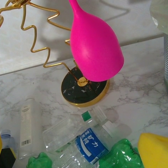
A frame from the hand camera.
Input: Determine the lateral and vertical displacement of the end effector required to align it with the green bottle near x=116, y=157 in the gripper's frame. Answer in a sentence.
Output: In the plane perpendicular to the gripper's axis, the tool must move to align with the green bottle near x=116, y=157 by 8.3 cm right and 14.3 cm down.
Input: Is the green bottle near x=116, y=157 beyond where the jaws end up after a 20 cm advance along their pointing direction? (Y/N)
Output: N
